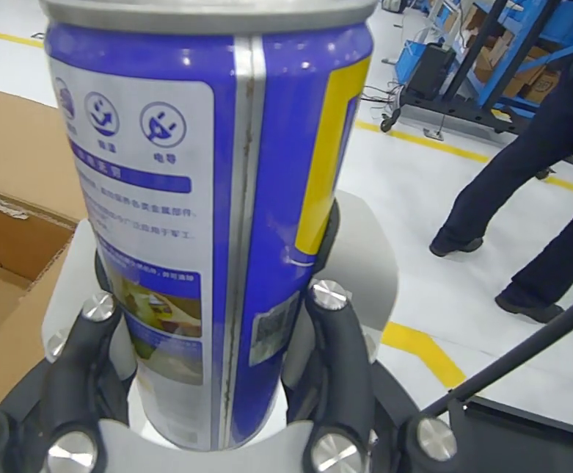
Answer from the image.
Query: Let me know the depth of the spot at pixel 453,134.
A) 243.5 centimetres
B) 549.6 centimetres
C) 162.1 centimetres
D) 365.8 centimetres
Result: A) 243.5 centimetres
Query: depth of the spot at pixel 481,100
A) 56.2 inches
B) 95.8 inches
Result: B) 95.8 inches
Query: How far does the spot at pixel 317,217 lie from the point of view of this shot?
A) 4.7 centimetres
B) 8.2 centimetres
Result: B) 8.2 centimetres
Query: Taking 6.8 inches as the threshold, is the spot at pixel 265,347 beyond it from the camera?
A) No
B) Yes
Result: A) No
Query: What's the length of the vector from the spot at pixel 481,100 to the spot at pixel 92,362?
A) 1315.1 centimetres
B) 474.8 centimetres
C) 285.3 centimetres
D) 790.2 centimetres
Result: C) 285.3 centimetres
